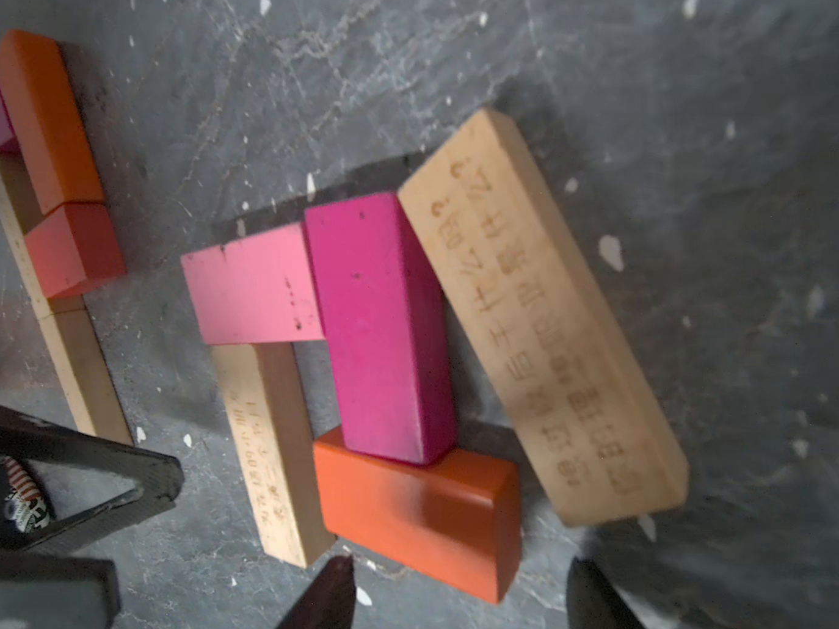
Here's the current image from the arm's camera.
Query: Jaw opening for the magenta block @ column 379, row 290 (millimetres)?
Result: 31 mm
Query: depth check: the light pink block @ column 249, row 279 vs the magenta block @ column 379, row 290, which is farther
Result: the light pink block
